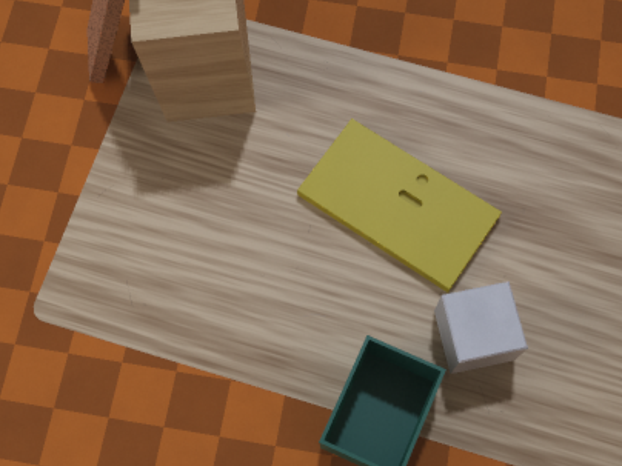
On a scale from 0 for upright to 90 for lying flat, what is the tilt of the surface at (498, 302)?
around 90 deg
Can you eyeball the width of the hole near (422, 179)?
around 0.008 m
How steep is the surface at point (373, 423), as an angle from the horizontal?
around 0 deg
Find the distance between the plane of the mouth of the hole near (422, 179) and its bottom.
around 0.003 m
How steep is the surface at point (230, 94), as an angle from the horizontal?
around 90 deg
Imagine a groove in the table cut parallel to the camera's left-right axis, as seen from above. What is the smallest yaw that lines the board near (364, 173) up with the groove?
around 35 deg
